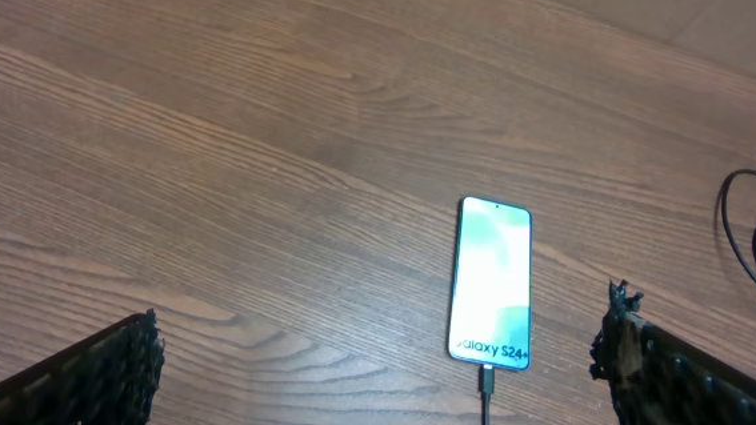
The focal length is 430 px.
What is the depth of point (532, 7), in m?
0.599
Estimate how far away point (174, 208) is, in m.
0.393
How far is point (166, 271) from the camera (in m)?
0.369
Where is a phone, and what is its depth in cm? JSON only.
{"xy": [490, 339], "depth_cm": 38.9}
